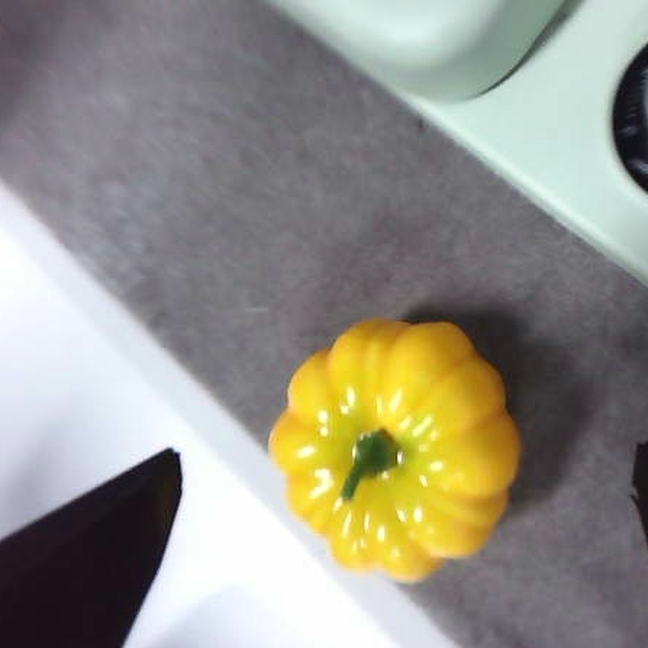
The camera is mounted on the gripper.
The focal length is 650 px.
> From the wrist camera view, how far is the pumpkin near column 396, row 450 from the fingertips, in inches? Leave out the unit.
3.0
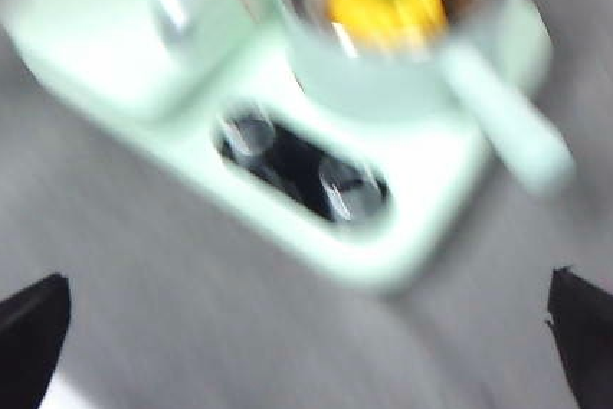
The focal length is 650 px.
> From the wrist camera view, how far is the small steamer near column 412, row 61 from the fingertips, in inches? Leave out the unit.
10.8
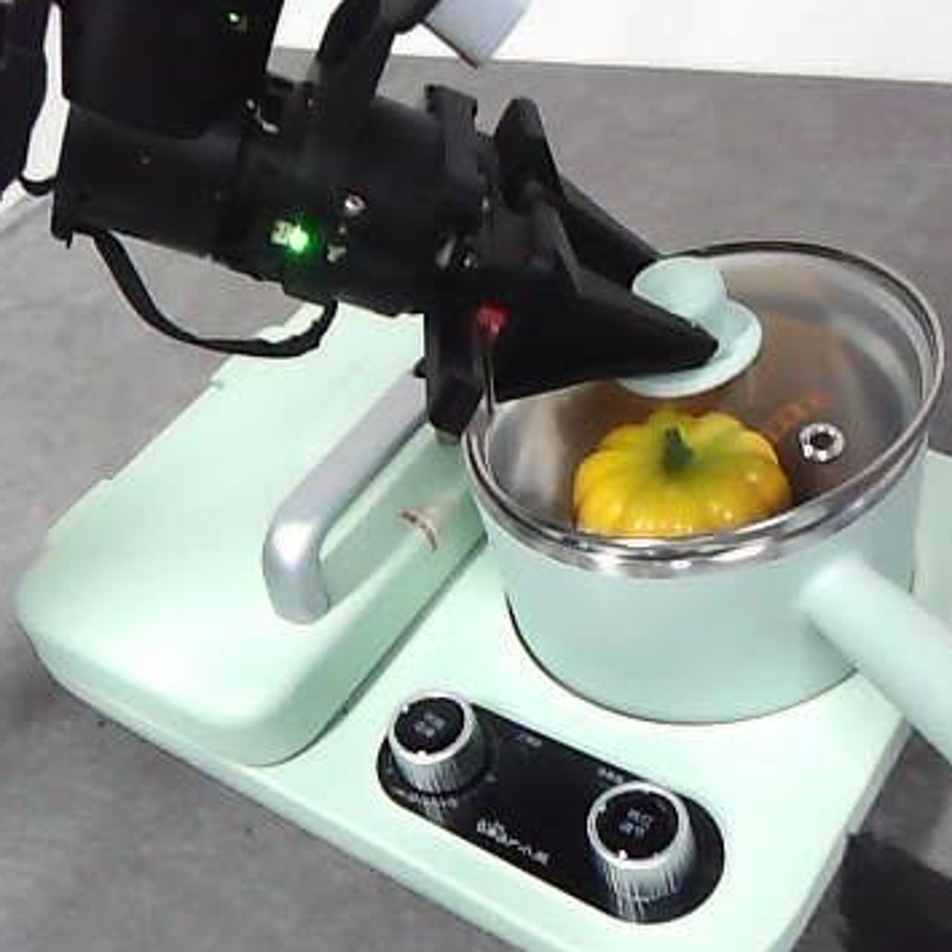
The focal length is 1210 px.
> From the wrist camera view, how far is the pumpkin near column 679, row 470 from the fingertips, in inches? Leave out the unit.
13.6
